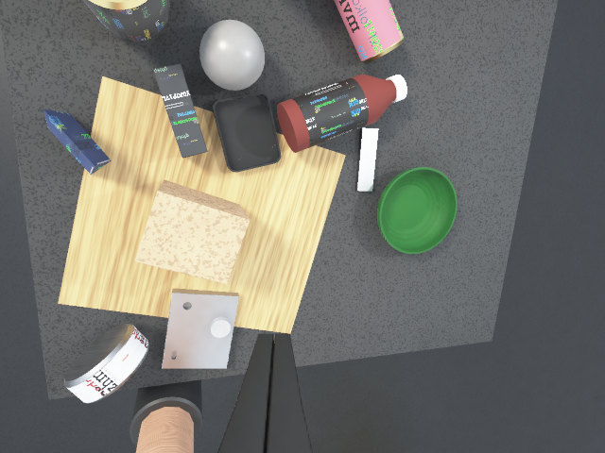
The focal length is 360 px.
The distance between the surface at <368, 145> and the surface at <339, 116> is 9 cm.
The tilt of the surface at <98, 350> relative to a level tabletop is 90°.
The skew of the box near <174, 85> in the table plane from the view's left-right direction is 77°.
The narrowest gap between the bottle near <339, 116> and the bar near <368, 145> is 1 cm.
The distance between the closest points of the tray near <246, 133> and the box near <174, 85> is 2 cm.
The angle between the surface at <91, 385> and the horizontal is 8°.
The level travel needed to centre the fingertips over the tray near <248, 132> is 9 cm.
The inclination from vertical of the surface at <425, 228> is 56°.
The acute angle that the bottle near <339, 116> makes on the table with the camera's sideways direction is 19°.
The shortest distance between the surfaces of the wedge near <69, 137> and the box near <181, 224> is 6 cm.
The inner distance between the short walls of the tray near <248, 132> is 8 cm.
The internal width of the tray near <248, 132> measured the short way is 6 cm.
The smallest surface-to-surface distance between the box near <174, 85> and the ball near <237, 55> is 2 cm.
